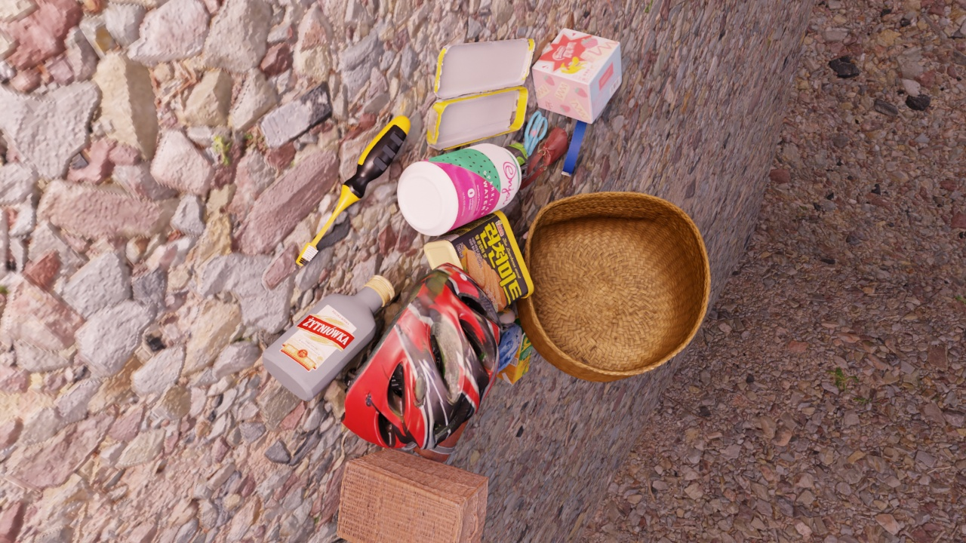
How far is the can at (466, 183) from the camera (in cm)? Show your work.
Opposite edges: (399, 210), (517, 158)
Actual span parallel to the image plane ≈ 15.9 cm
Span in the image = sqrt((517 - 399)^2 + (210 - 158)^2) = 129 px
Focal length ≈ 690 px
Depth = focal length * actual span / span in the image = 690 * 15.9 / 129 = 85.0 cm
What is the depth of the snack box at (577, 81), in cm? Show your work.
Opposite edges: (537, 60), (618, 88)
Actual span parallel to the image plane ≈ 12.4 cm
Span in the image = sqrt((618 - 537)^2 + (88 - 60)^2) = 86 px
Depth = focal length * actual span / span in the image = 690 * 12.4 / 86 = 99.5 cm
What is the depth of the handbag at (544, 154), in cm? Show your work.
Opposite edges: (566, 131), (520, 188)
Actual span parallel to the image plane ≈ 11.6 cm
Span in the image = sqrt((566 - 520)^2 + (188 - 131)^2) = 73 px
Depth = focal length * actual span / span in the image = 690 * 11.6 / 73 = 109.6 cm
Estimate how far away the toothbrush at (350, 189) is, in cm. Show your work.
Opposite edges: (409, 122), (295, 261)
Actual span parallel to the image plane ≈ 19.2 cm
Span in the image = sqrt((409 - 295)^2 + (261 - 122)^2) = 180 px
Depth = focal length * actual span / span in the image = 690 * 19.2 / 180 = 73.6 cm
